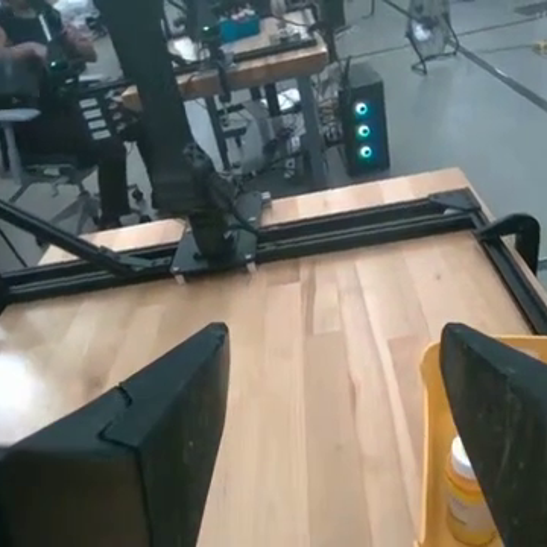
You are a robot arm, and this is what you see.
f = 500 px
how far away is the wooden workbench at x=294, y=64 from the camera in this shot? The distance between the lens and the wooden workbench at x=294, y=64 is 187.5cm.
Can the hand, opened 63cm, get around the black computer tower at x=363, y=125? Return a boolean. True
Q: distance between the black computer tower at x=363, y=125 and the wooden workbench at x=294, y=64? The black computer tower at x=363, y=125 and the wooden workbench at x=294, y=64 are 108.1cm apart.
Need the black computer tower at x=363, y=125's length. The estimate for the length of the black computer tower at x=363, y=125 is 65.1cm.
